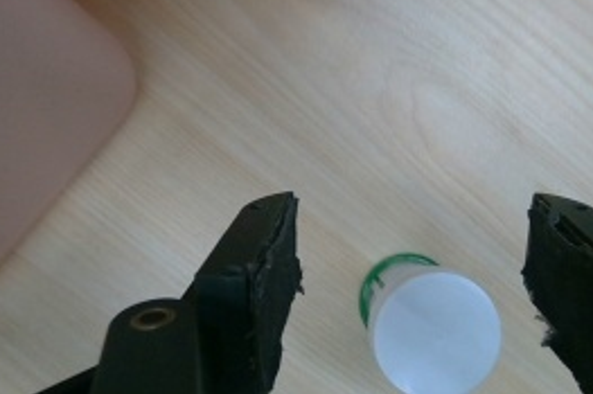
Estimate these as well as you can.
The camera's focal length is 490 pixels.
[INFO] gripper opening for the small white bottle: 38 millimetres.
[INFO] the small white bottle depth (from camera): 148 millimetres.
